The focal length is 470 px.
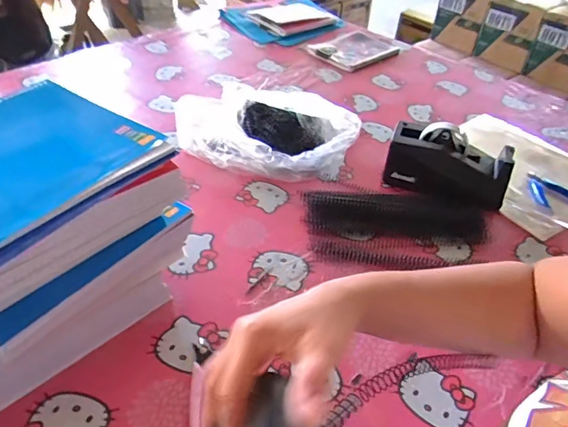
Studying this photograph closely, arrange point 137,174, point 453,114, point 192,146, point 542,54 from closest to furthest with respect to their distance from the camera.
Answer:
1. point 137,174
2. point 192,146
3. point 453,114
4. point 542,54

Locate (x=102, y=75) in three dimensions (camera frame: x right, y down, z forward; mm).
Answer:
(-408, -310, 1047)

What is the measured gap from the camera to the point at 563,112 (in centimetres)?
107.2

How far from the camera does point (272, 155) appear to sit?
2.585 feet

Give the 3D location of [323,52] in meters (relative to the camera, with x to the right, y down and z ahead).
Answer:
(0.106, -0.425, 1.231)

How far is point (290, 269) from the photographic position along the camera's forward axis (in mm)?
669

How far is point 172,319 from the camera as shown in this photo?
23.44 inches

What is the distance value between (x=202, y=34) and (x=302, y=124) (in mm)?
607

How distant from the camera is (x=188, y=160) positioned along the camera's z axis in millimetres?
844

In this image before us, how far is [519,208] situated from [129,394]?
0.674 meters

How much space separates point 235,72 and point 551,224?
0.765 m

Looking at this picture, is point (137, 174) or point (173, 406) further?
point (173, 406)

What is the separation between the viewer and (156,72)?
1106 mm

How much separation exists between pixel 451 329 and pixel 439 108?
80.0 centimetres

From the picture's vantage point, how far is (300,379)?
0.262 meters

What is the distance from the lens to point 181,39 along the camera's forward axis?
4.156 feet

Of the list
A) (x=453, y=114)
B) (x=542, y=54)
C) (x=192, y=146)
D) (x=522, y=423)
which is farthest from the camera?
(x=542, y=54)

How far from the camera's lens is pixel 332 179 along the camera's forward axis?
2.781 ft

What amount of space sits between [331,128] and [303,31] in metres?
0.598

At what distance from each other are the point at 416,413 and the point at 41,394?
416 millimetres

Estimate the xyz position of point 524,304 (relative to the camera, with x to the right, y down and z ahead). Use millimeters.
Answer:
(195, 74, 377)

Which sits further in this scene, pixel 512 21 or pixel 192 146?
pixel 512 21

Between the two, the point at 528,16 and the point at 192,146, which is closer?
the point at 192,146
